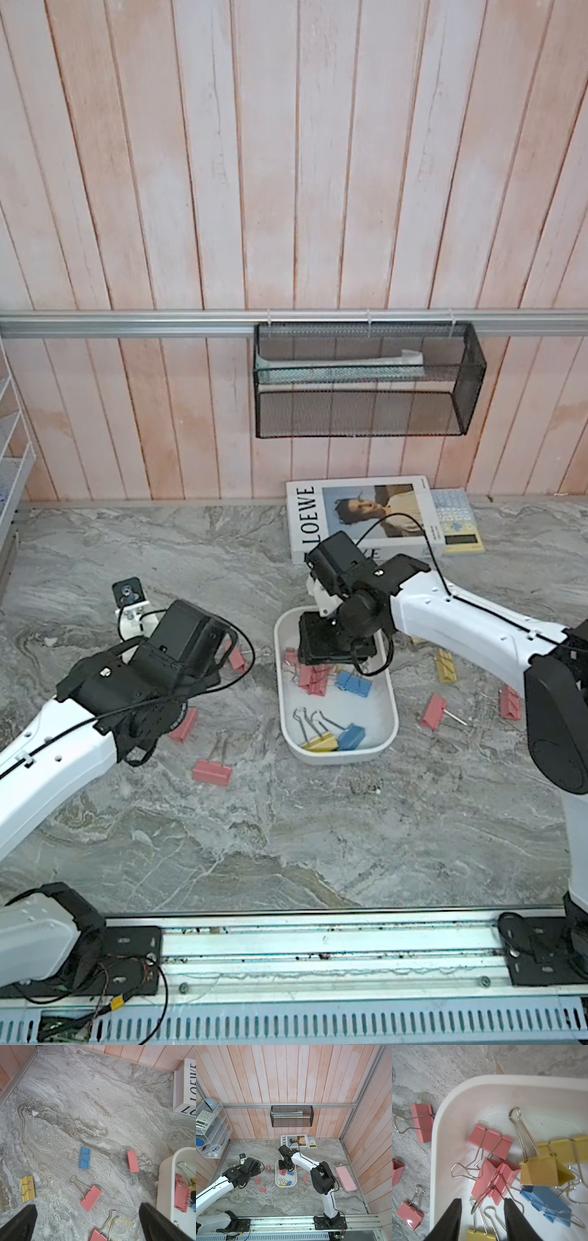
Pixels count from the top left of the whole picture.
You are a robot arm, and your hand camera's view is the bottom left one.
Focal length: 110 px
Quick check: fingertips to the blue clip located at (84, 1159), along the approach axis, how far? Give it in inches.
6.6
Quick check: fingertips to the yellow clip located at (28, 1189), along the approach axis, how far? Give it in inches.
4.6
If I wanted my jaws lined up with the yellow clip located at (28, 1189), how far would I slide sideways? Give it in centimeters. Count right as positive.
-13.4
